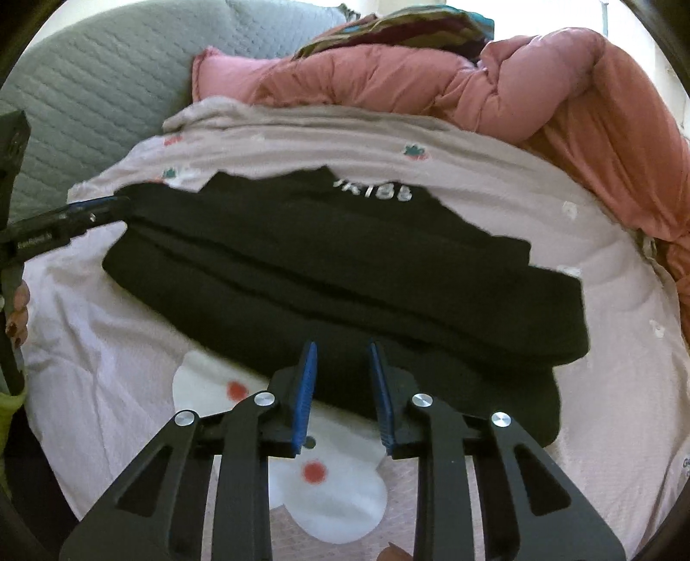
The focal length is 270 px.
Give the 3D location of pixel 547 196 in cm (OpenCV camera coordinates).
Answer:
(33.9, -14.4, 32.3)

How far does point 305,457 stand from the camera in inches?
4.61

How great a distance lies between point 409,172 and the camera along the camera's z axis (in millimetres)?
335

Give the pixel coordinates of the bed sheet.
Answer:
[108,367]

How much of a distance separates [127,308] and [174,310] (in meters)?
0.077

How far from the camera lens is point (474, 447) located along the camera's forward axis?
6.3cm

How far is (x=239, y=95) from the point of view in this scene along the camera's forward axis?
21.84 inches

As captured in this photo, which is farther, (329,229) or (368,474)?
(329,229)

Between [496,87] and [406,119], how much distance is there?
20.0cm

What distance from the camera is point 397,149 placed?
1.314 ft

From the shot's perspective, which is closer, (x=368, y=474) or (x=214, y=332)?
(x=368, y=474)

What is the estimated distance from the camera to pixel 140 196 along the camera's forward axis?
0.680 feet

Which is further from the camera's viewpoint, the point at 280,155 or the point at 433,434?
the point at 280,155

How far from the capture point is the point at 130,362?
14.5cm

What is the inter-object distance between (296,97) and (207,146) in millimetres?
222

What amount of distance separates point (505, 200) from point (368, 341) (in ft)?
0.981

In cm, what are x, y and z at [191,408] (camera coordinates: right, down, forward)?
(-9.4, 7.8, 13.2)

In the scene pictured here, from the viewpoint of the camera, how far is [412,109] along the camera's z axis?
0.443 meters

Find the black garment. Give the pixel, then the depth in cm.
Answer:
[345, 276], 15.9 cm
